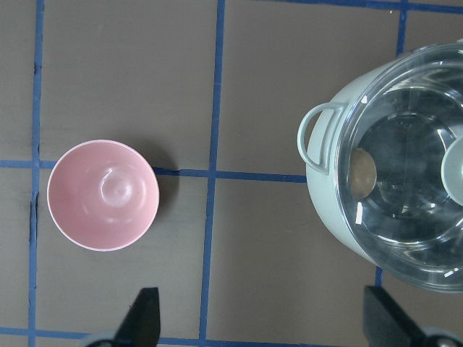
Q: The lid @ column 399, row 169 — how far ahead of the fingertips along the approach axis (meters)? Answer in a sentence.
A: The remaining forward travel before the fingers are even with the lid @ column 399, row 169 is 0.264 meters.
Q: Left or right of the gripper: the lid @ column 399, row 169? Tell me briefly.
A: The lid @ column 399, row 169 lies to the gripper's right.
Q: Based on the hand-eye camera, up or down to aim at the lid @ column 399, row 169? Answer in a sentence.
A: The gripper, to aim squarely at the lid @ column 399, row 169, must move in the image up.
